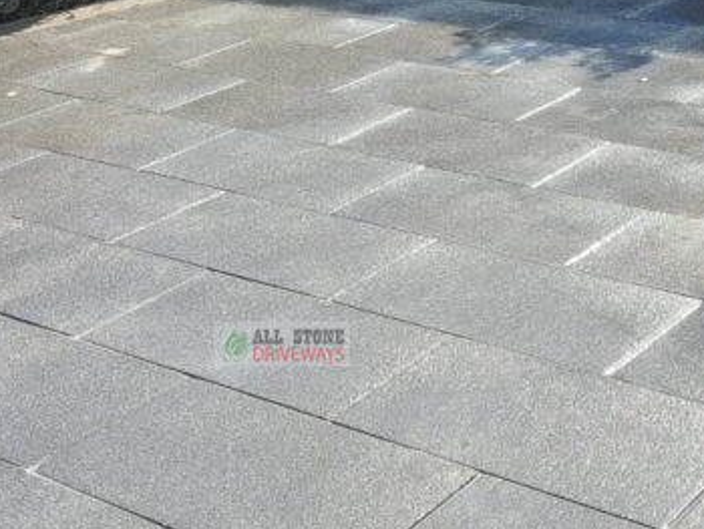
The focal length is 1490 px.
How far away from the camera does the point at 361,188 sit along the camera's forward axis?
5444mm

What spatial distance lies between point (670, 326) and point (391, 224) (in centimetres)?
117

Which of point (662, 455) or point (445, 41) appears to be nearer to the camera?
point (662, 455)

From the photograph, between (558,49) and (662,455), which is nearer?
(662,455)

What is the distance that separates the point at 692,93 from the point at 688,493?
3311mm

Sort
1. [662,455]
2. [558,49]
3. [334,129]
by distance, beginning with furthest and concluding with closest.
[558,49] > [334,129] > [662,455]

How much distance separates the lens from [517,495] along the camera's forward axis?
3463 mm

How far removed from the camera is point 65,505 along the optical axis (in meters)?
3.45

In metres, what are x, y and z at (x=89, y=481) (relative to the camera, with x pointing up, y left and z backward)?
(-0.52, 0.63, -3.55)

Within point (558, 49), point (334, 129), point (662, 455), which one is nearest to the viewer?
point (662, 455)

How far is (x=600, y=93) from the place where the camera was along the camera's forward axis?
651cm

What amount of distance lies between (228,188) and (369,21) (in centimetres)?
259

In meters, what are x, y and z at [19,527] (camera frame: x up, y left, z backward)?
(-0.60, 0.76, -3.36)

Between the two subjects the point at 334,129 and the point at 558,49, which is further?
the point at 558,49

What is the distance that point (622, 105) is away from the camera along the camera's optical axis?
20.8ft

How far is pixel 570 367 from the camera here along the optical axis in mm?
4066

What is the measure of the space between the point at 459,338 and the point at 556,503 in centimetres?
90

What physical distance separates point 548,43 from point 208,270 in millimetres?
3117

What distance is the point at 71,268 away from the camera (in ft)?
15.8

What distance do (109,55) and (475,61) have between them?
1.80m

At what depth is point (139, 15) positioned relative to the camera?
8148 millimetres

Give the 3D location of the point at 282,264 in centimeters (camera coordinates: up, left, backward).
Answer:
(0, 22, -478)

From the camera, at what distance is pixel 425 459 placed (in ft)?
11.9
